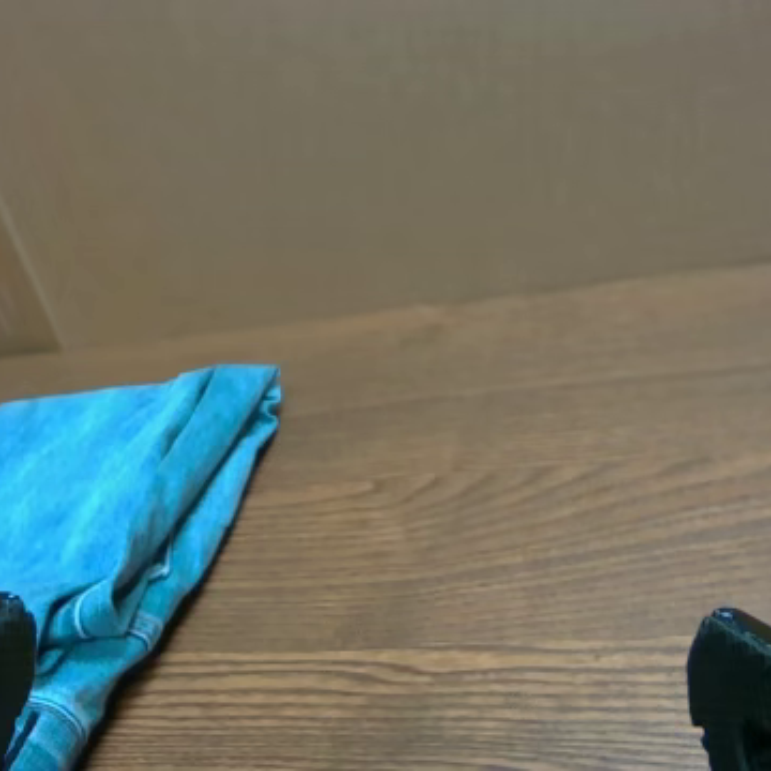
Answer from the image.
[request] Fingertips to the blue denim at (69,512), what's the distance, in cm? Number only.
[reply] 32.7
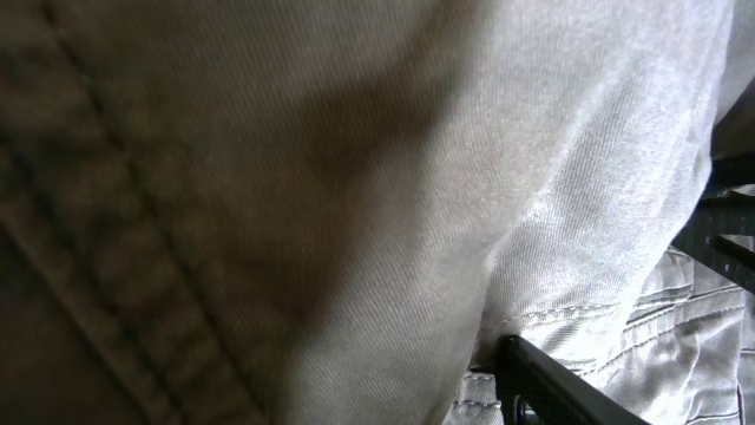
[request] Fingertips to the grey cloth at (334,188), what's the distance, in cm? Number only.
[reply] 5.0
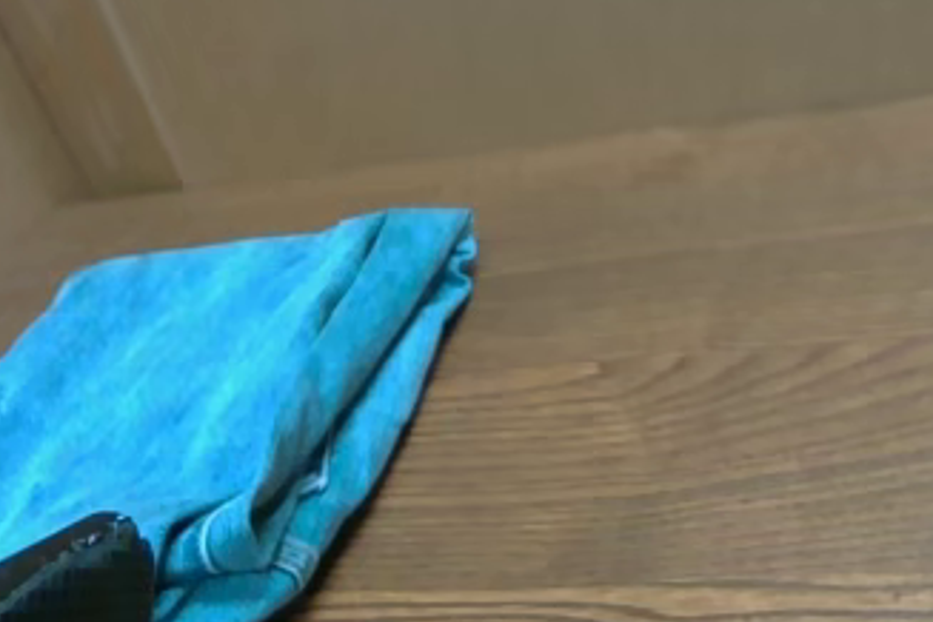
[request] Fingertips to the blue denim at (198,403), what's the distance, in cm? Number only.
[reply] 32.6
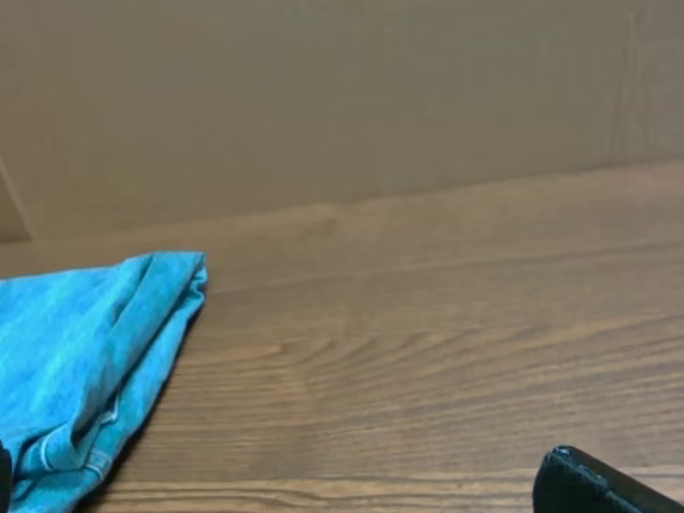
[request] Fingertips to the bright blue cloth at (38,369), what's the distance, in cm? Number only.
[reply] 32.6
